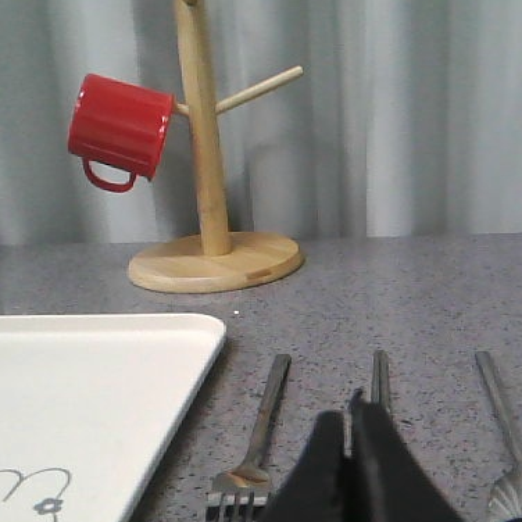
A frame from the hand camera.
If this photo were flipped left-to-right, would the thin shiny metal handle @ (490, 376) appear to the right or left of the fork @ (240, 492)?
left

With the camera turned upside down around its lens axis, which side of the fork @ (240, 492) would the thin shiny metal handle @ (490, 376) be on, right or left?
left

